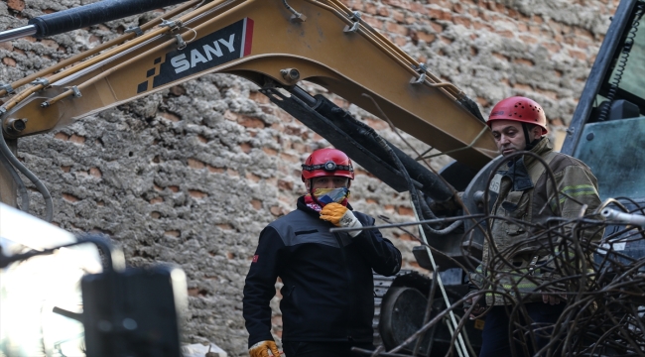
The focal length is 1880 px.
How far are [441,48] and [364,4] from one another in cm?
126

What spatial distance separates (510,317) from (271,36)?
12.8 ft

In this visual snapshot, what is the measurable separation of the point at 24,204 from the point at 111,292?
11.9 ft

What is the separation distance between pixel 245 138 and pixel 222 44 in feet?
17.0

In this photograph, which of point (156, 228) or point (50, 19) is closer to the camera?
point (50, 19)

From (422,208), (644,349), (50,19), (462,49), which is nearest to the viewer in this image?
(644,349)

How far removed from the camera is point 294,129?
15375 millimetres

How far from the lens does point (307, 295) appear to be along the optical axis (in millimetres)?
9141

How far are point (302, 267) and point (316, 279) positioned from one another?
4.6 inches

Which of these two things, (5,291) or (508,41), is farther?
(508,41)

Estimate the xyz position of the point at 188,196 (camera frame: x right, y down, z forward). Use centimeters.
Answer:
(-100, 14, 1401)

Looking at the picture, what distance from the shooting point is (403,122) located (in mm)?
11375

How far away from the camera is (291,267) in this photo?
935 centimetres

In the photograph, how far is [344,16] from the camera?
1054cm

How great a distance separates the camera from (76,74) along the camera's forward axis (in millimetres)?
8516

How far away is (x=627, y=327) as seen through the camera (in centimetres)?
654

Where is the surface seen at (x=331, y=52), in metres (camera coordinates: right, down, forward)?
(0.05, -0.71, 10.47)

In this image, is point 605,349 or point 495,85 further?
point 495,85

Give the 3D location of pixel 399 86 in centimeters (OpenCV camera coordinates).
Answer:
(46, -54, 1110)

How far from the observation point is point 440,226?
11687mm

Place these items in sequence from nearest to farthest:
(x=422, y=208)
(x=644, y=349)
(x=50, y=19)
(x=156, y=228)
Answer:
1. (x=644, y=349)
2. (x=50, y=19)
3. (x=422, y=208)
4. (x=156, y=228)

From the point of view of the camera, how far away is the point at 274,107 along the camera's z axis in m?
15.2

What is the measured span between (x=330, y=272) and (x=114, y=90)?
55.4 inches
